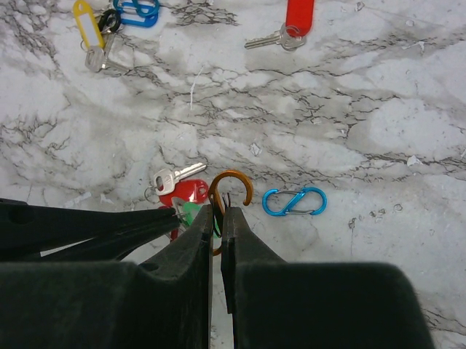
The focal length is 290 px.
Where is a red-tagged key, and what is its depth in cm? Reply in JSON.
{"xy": [300, 11], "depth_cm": 24.2}
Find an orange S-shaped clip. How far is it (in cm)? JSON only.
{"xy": [214, 196], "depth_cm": 14.8}
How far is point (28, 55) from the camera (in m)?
0.321
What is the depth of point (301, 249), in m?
0.234
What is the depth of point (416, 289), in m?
0.212
